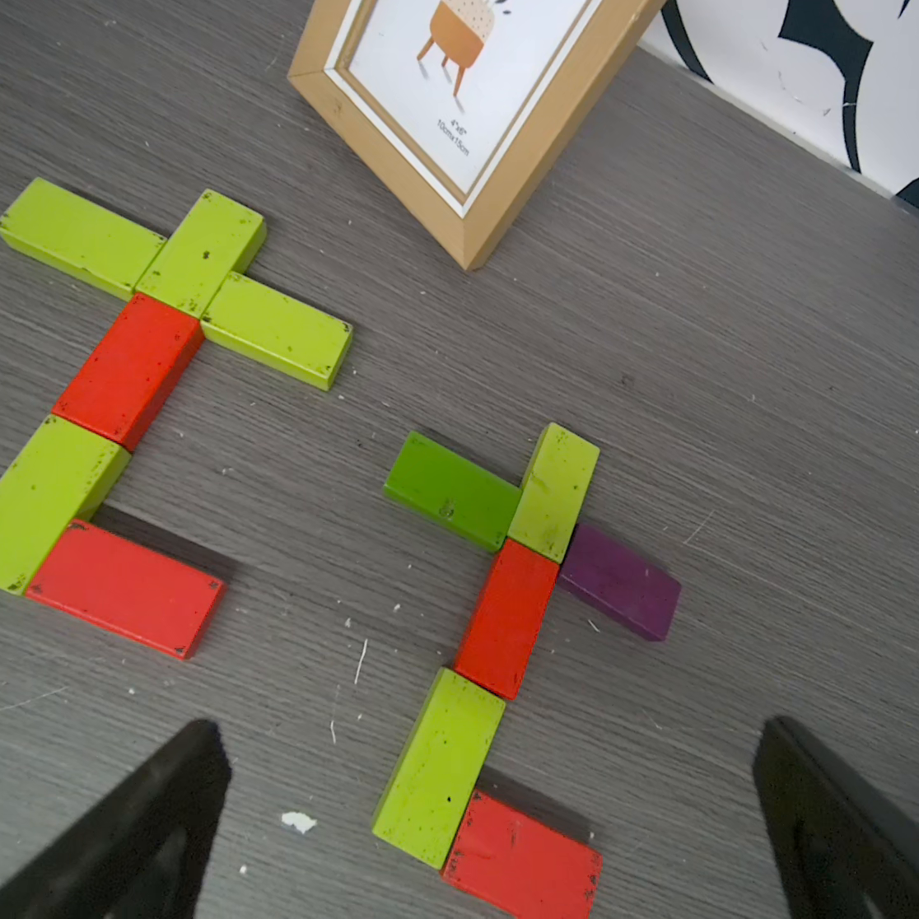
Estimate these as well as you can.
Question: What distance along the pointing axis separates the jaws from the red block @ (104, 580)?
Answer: 9.8 centimeters ahead.

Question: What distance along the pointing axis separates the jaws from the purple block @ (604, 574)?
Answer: 14.2 centimeters ahead.

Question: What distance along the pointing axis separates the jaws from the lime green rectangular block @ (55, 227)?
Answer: 19.2 centimeters ahead.

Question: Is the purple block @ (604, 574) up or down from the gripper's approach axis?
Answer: Move down.

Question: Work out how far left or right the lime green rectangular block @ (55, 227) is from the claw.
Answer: 20.0 centimeters left, approximately.

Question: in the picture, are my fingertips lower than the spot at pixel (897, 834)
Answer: No.

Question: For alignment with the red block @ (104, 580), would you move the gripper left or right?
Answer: It's left for the red block @ (104, 580).

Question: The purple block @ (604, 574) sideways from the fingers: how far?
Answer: About 4.7 centimeters right.

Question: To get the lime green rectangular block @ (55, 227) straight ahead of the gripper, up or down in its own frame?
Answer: Shift up.

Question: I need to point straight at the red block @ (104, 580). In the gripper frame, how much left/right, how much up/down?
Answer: Move 15.0 centimeters left and 5.2 centimeters down.

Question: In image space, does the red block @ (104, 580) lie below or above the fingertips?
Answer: In the 2D image, the red block @ (104, 580) is above the fingertips.

